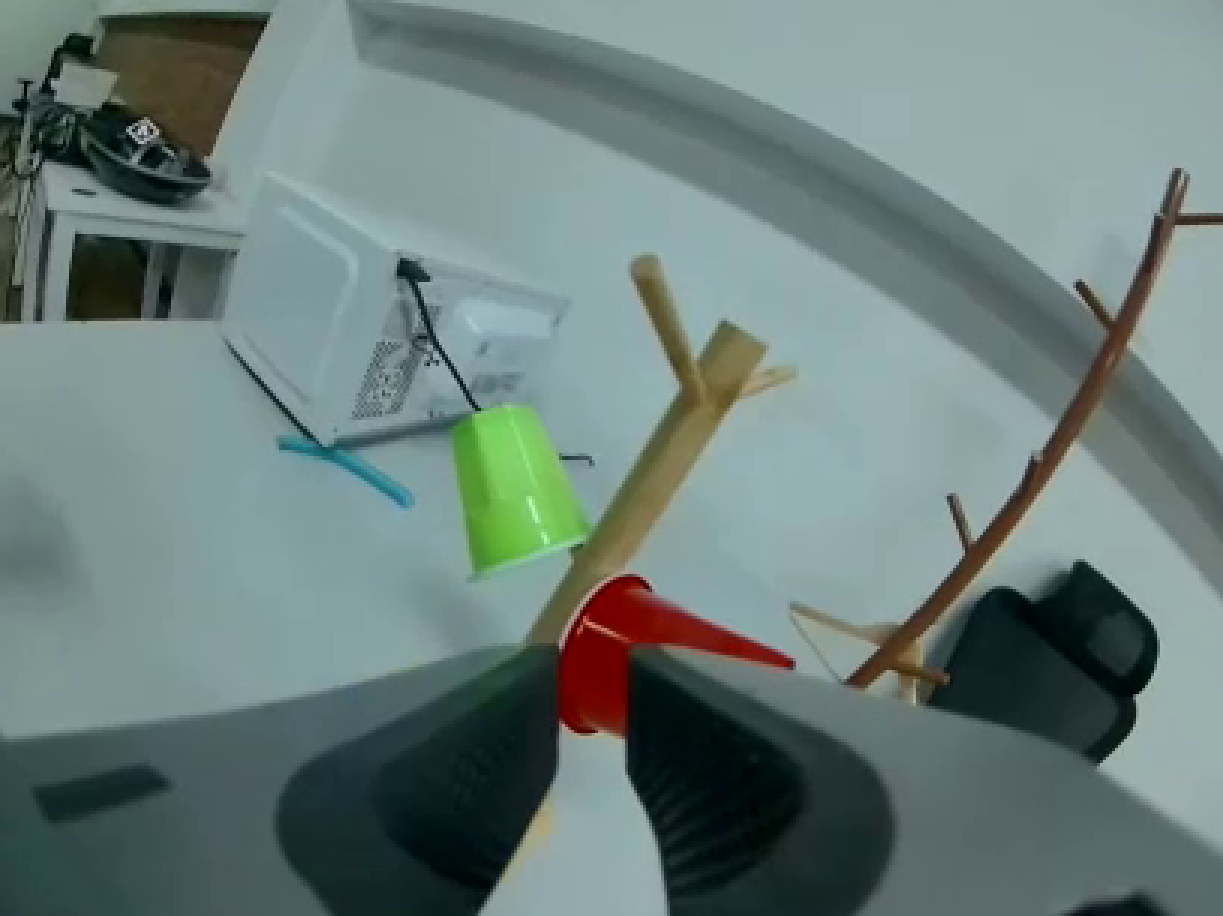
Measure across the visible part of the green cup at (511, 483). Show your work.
True size ≈ 5.3 cm
Endpoints: (461, 500), (564, 466)
Size in pixels = sqrt((564 - 461)^2 + (500 - 466)^2) = 108 px
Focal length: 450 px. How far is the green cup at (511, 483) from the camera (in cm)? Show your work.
Distance = focal length * true size / size in pixels = 450 * 5.3 / 108 = 22.1 cm
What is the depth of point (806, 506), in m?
0.857
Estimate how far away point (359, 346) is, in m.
0.449
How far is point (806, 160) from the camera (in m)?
0.773
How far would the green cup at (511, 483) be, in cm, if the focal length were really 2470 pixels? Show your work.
Distance = focal length * true size / size in pixels = 2470 * 5.3 / 108 = 121.2 cm
